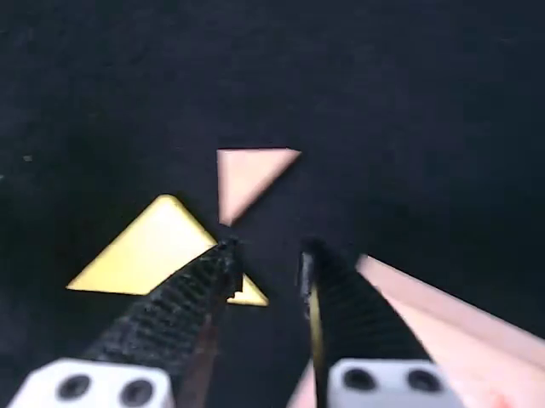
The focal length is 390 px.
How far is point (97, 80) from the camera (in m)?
0.200
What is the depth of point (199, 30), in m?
0.193
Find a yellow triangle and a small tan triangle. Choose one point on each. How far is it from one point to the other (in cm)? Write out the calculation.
Yellow triangle: pixel (165, 238), depth ≈ 20.0 cm
Small tan triangle: pixel (247, 170), depth ≈ 19.4 cm
Offset in the image plane ≈ 5.5 cm
Depth offset = 20.0 - 19.4 = 0.6 cm
Total distance = √(offset in the image plane² + depth offset²) = √(5.5² + 0.6²) = 5.5 cm
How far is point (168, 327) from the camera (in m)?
0.090
